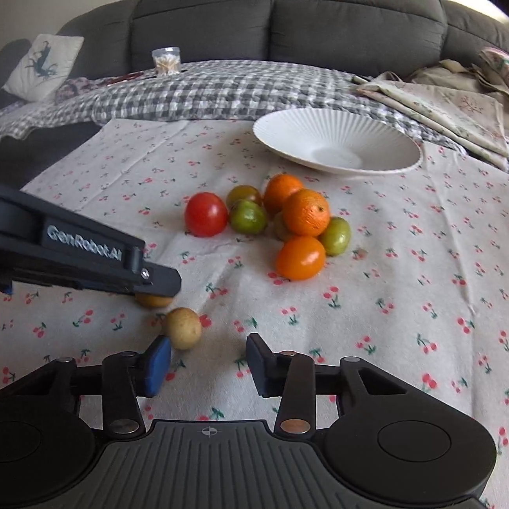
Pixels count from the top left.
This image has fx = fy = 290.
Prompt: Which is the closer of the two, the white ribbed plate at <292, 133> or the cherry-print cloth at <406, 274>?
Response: The cherry-print cloth, it seems.

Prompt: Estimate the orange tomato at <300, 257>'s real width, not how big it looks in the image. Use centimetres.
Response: That'd be about 3.6 centimetres.

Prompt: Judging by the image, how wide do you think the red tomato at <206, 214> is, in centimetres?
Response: My estimate is 3.7 centimetres.

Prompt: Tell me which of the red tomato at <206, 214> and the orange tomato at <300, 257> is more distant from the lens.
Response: The red tomato, it's more distant.

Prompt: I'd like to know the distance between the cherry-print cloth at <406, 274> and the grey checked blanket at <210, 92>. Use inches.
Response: roughly 18.1 inches

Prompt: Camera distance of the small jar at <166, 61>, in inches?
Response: Roughly 23.9 inches from the viewpoint.

